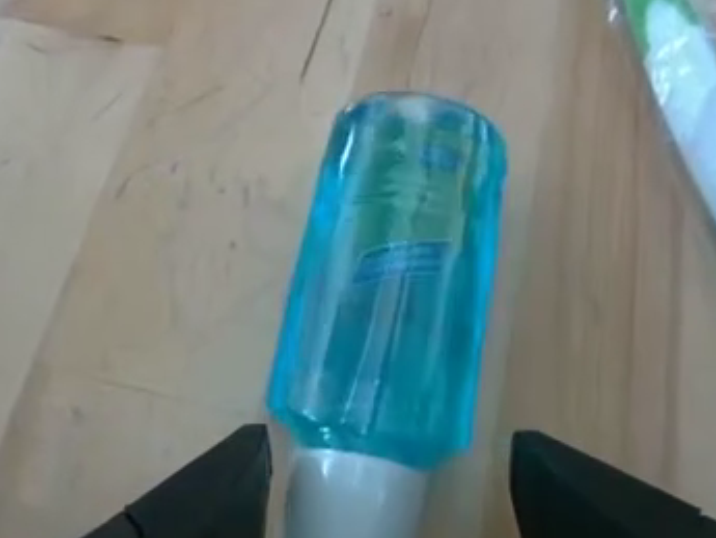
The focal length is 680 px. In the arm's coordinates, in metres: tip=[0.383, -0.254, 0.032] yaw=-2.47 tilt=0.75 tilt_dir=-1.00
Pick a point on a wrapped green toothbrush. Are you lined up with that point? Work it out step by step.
Wrapped green toothbrush: pixel (708, 146)
Going straight down, the gripper lands at: (391, 456)
Offset right in the image ≈ 0.067 m
Offset up in the image ≈ 0.063 m
Image right, in the arm's axes = (cos(yaw), sin(yaw)) = (cos(-2.47), sin(-2.47)) = (-0.783, -0.622)
Image up, in the arm's axes = (-sin(yaw), cos(yaw)) = (0.622, -0.783)
Move = offset right * image right + offset up * image up = 0.067 * (-0.783, -0.622) + 0.063 * (0.622, -0.783) = (-0.013, -0.091) m
New position = tip + move = (0.383, -0.254) + (-0.013, -0.091) = (0.370, -0.345) m
Length of the move = sqrt((-0.013)^2 + (-0.091)^2) = 0.092 m
Lined up (within 0.02 m)? 0.092 >= 0.02, so no
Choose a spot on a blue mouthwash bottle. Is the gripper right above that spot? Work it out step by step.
Blue mouthwash bottle: pixel (384, 271)
Going straight down, the gripper lands at: (391, 456)
Offset right in the image ≈ -0.001 m
Offset up in the image ≈ 0.029 m
Image right, in the arm's axes = (cos(yaw), sin(yaw)) = (cos(-2.47), sin(-2.47)) = (-0.783, -0.622)
Image up, in the arm's axes = (-sin(yaw), cos(yaw)) = (0.622, -0.783)
Move = offset right * image right + offset up * image up = -0.001 * (-0.783, -0.622) + 0.029 * (0.622, -0.783) = (0.019, -0.022) m
New position = tip + move = (0.383, -0.254) + (0.019, -0.022) = (0.402, -0.276) m
Length of the move = sqrt(0.019^2 + (-0.022)^2) = 0.029 m
Lined up (within 0.02 m)? 0.029 >= 0.02, so no
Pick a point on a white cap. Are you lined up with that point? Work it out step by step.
White cap: pixel (345, 520)
Going straight down, the gripper lands at: (391, 456)
Offset right in the image ≈ -0.007 m
Offset up in the image ≈ -0.011 m
Image right, in the arm's axes = (cos(yaw), sin(yaw)) = (cos(-2.47), sin(-2.47)) = (-0.783, -0.622)
Image up, in the arm's axes = (-sin(yaw), cos(yaw)) = (0.622, -0.783)
Move = offset right * image right + offset up * image up = -0.007 * (-0.783, -0.622) + (-0.011) * (0.622, -0.783) = (-0.001, 0.013) m
New position = tip + move = (0.383, -0.254) + (-0.001, 0.013) = (0.382, -0.241) m
Length of the move = sqrt((-0.001)^2 + 0.013^2) = 0.013 m
Lined up (within 0.02 m)? 0.013 < 0.02, so yes
